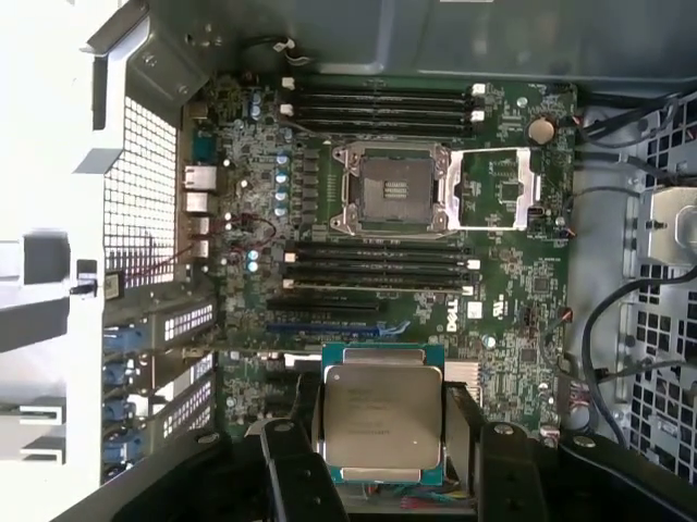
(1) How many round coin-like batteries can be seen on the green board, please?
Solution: There is one round battery on the board.
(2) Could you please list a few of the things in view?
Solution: Processor, green circuit board, memory slots, cables, black gripper
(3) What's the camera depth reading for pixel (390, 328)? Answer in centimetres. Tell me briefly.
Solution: Measured from the camera, pixel (390, 328) is 35.2cm away.
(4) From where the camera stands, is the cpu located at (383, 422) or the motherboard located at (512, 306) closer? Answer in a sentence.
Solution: Depth-wise, of the cpu located at (383, 422) and the motherboard located at (512, 306), the nearer is the cpu.
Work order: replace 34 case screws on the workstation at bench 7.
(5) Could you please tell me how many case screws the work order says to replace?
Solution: 34 case screws
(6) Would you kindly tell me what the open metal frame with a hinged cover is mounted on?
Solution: The green circuit board
